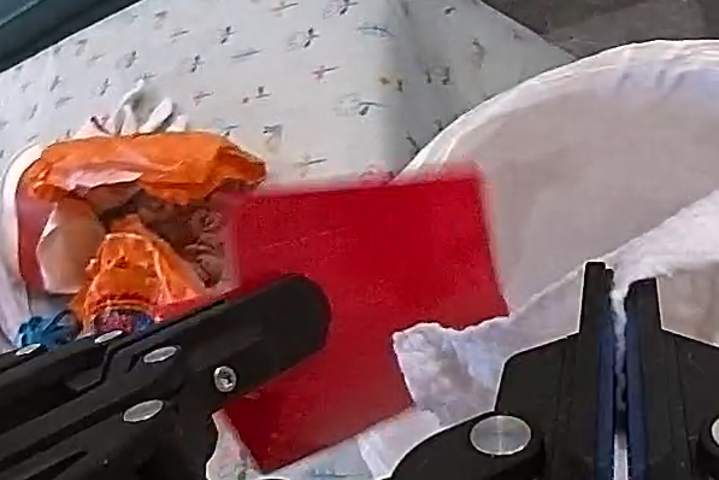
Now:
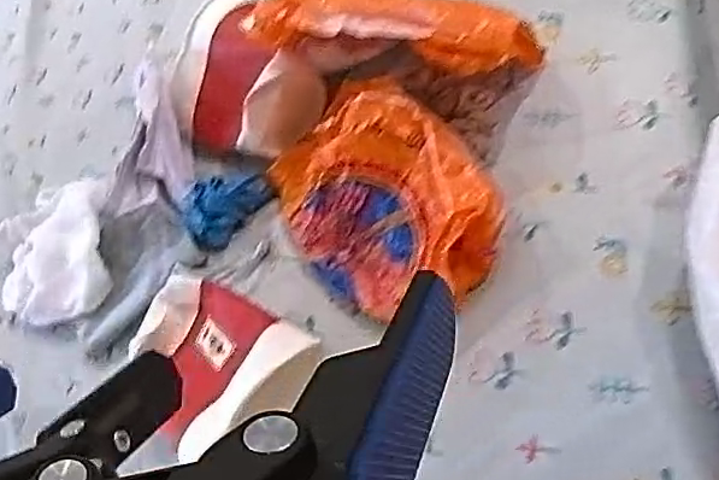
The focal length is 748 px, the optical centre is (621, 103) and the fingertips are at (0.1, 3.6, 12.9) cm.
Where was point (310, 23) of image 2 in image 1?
[59, 181]
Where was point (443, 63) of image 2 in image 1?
[162, 197]
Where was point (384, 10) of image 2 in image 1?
[108, 160]
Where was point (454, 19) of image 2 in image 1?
[159, 158]
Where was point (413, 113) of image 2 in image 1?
[147, 247]
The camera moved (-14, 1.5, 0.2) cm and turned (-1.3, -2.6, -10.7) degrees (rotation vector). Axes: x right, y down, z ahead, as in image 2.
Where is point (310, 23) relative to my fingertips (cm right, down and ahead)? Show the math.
Same point in image 1: (59, 181)
Lens distortion: too large to triangulate
Depth ≈ 32.1 cm
Right of the camera ≈ -14.3 cm
Down from the camera ≈ -3.7 cm
Offset = (right, down, depth) - fingertips = (-14.3, -3.7, 32.1) - (0.1, 3.6, 12.9) = (-14.4, -7.3, 19.2) cm
Between the fingers? no
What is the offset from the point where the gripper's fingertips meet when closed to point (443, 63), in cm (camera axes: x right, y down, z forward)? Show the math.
Same point in image 1: (162, 197)
Lens distortion: too large to triangulate
Depth ≈ 33.2 cm
Right of the camera = (x - centre x) · depth / focal length = (443 - 621) · 33.2 / 748 = -7.9 cm
Down from the camera = (y - centre y) · depth / focal length = (63 - 103) · 33.2 / 748 = -1.8 cm
Offset = (right, down, depth) - fingertips = (-7.9, -1.8, 33.2) - (0.1, 3.6, 12.9) = (-8.0, -5.4, 20.3) cm
Between the fingers? no
